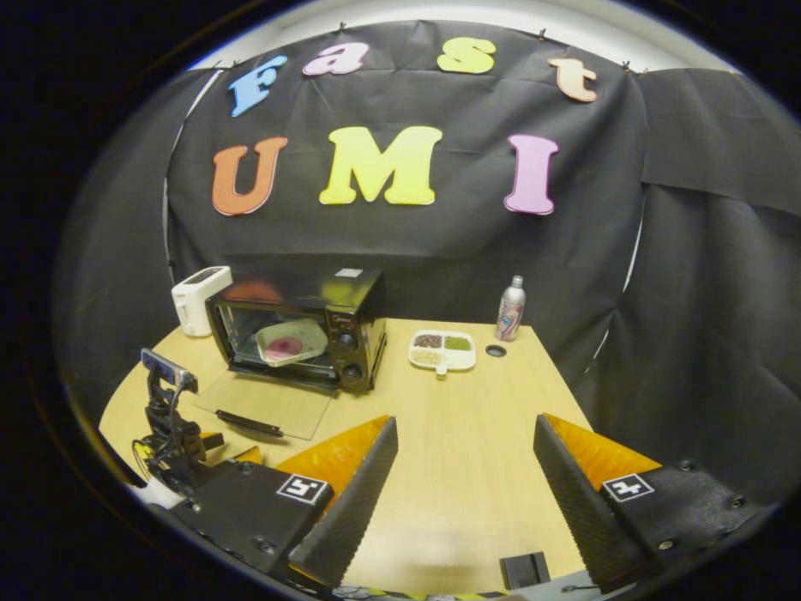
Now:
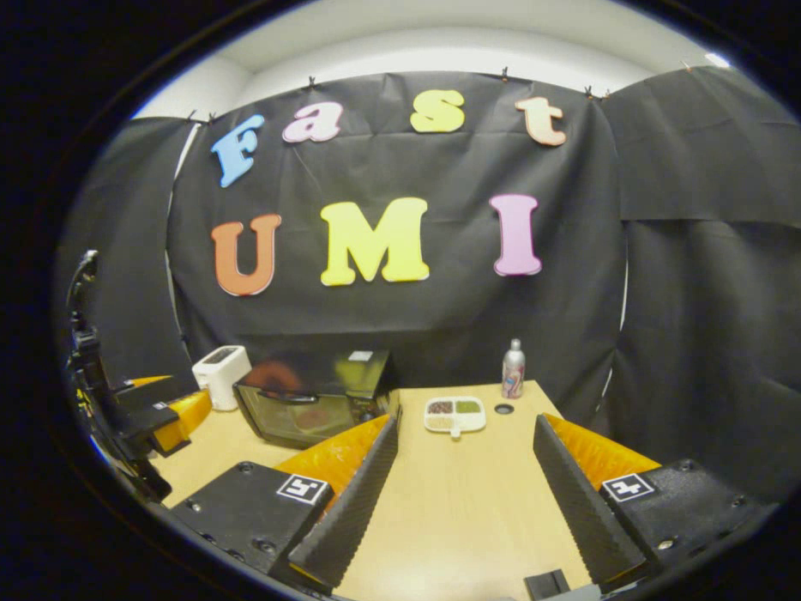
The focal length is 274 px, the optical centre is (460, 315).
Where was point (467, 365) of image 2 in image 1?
[463, 299]
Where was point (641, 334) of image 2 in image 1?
[645, 299]
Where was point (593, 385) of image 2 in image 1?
[588, 343]
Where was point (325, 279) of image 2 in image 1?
[323, 198]
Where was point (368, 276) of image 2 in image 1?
[369, 196]
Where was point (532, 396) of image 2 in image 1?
[527, 342]
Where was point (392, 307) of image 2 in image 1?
[390, 230]
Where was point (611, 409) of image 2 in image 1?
[601, 374]
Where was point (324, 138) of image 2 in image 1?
[345, 71]
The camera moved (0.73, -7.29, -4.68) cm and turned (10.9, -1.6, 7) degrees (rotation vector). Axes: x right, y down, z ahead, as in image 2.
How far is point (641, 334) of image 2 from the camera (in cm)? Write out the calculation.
Match in image 1: (645, 299)
Lens distortion: too large to triangulate
Depth ~ 80.7 cm
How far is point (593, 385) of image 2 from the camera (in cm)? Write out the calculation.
Match in image 1: (588, 343)
Lens distortion: too large to triangulate
Depth ~ 99.7 cm
